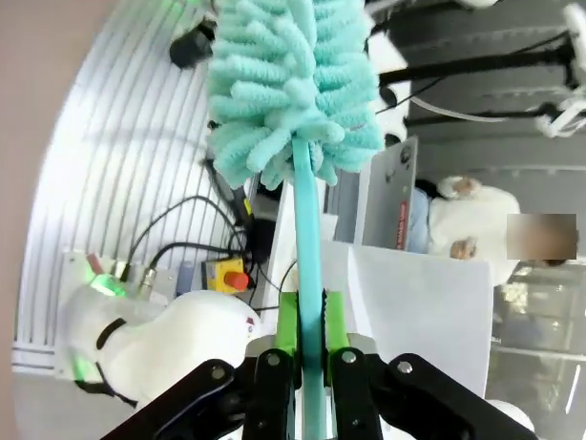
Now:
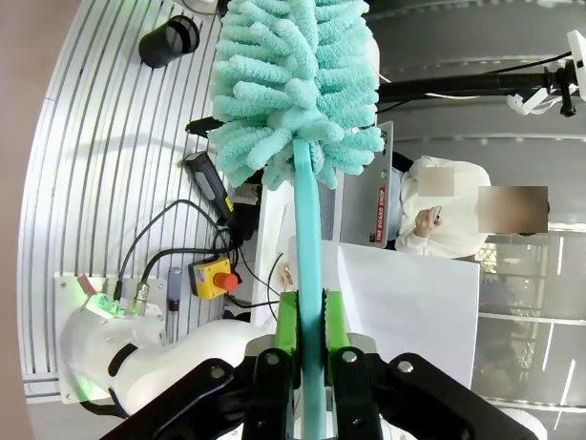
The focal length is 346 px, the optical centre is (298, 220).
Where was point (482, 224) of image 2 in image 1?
[511, 251]
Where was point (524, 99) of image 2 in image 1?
[551, 120]
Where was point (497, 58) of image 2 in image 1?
[531, 90]
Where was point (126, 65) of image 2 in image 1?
[156, 62]
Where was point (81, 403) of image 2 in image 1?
[75, 381]
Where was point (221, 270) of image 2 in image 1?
[233, 269]
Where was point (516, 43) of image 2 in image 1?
[550, 74]
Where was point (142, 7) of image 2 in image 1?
[176, 12]
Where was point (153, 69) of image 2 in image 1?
[182, 68]
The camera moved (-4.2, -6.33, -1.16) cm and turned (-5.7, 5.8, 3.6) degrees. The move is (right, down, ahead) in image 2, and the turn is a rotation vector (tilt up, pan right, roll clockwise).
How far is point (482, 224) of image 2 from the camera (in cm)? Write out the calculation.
Same point in image 1: (511, 251)
Lens distortion: too large to triangulate
Depth by eye ≈ 131.1 cm
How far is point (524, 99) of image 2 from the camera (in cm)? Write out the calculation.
Same point in image 1: (551, 120)
Lens distortion: too large to triangulate
Depth by eye ≈ 89.6 cm
